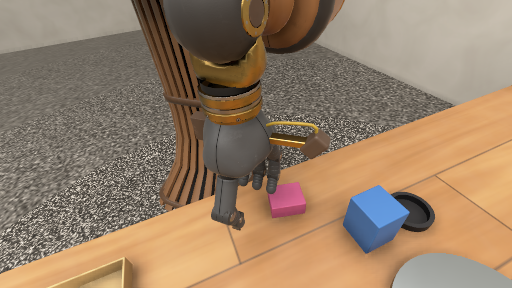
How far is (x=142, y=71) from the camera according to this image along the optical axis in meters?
3.015

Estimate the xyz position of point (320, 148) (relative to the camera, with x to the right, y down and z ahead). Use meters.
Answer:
(0.061, 0.004, 0.215)

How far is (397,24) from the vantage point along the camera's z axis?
210.1 cm

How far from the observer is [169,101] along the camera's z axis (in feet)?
3.004

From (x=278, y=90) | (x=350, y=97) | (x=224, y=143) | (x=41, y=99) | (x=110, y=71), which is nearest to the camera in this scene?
(x=224, y=143)

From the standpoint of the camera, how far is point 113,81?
283.5cm

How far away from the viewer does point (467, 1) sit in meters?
1.589

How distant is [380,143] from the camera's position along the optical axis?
48.3 centimetres

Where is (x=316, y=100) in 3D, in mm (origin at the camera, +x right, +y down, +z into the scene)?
(557, -400, 2097)

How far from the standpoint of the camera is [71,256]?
1.140ft

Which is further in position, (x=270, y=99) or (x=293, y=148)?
(x=270, y=99)

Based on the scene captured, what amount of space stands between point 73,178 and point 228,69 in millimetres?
1881

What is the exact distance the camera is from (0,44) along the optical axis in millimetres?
4233

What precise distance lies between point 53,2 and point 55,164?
14.149 feet

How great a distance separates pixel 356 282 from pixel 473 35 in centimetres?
215.5

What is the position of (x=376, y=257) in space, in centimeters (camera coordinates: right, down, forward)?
(16.4, 15.5, 31.1)

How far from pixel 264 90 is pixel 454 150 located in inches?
78.10

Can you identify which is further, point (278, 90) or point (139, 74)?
point (139, 74)

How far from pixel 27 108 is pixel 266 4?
3381 millimetres

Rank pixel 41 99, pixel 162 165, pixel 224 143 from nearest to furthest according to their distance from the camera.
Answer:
pixel 224 143
pixel 162 165
pixel 41 99

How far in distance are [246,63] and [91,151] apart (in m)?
2.064

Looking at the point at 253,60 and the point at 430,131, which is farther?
the point at 430,131

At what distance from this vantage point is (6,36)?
4.202 meters
